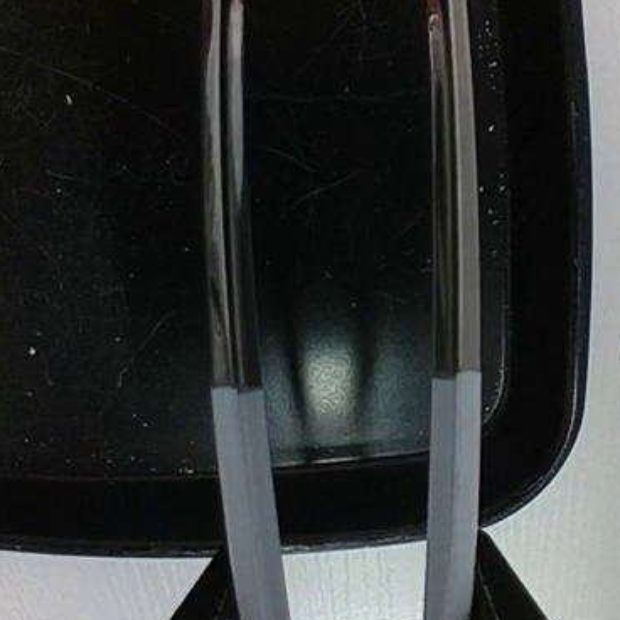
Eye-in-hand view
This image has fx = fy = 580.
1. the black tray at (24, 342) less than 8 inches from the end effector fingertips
Yep
